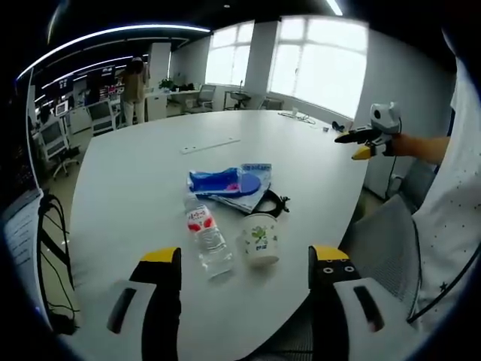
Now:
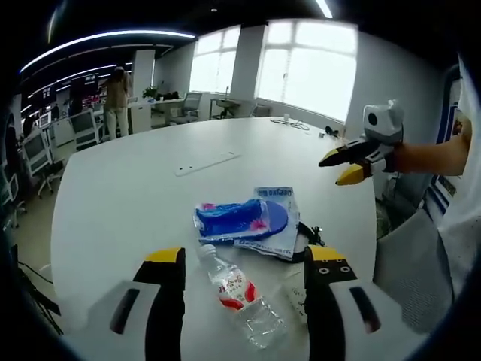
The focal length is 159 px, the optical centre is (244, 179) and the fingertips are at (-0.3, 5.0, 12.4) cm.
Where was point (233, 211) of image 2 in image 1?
[215, 175]
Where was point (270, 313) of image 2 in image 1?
[223, 246]
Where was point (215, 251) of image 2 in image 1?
[195, 198]
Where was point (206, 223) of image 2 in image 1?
[195, 183]
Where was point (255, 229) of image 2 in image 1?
[230, 190]
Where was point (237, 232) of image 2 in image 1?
[217, 190]
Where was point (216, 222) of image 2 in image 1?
[203, 183]
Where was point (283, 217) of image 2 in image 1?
[256, 184]
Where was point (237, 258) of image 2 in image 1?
[213, 209]
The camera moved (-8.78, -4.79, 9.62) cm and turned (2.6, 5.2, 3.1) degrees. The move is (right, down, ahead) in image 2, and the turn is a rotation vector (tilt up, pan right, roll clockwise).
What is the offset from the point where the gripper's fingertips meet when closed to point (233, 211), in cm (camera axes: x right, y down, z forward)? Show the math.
Match in image 1: (215, 175)
Lens distortion: small
With the camera's turn undone = (215, 175) rotated by (-2.6, -5.2, -3.1) degrees = (200, 184)
Shift in x = 200 - 233 = -33 px
Pixels from centre = 200 - 244 = -44 px
Depth = (focal length * move right - pixels from centre * move ahead) / shift = (159 * (-8.78) - (-44) * 9.62) / (-33) = (-1396.02 - (-423.28)) / (-33) = -972.74 / (-33) = 29.5 cm
Right of the camera ≈ -2.2 cm
Down from the camera ≈ 6.2 cm
From the fingertips = (right, down, depth) - fingertips = (-2.2, 6.2, 29.5) - (-0.3, 5.0, 12.4) = (-1.9, 1.2, 17.1) cm
Between the fingers? no
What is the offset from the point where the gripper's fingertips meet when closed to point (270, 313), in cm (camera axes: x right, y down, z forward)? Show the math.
Match in image 1: (223, 246)
Lens distortion: too large to triangulate
Depth ≈ 14.6 cm
Right of the camera ≈ 3.4 cm
Down from the camera ≈ 17.3 cm
From the fingertips = (right, down, depth) - fingertips = (3.4, 17.3, 14.6) - (-0.3, 5.0, 12.4) = (3.7, 12.3, 2.2) cm
Between the fingers? no
